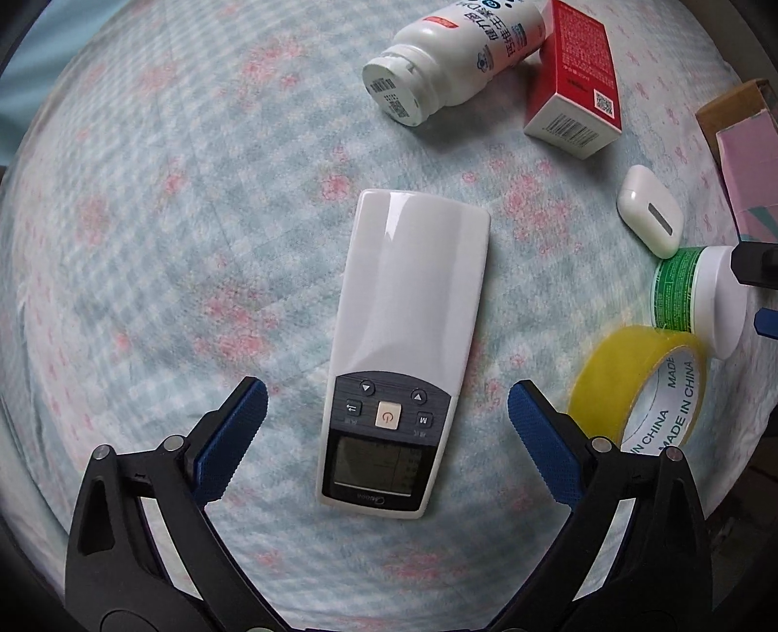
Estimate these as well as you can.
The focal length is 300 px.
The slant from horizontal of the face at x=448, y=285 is 3°.
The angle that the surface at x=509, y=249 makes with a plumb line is 90°.
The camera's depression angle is 85°.
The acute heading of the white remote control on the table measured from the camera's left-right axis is 80°.
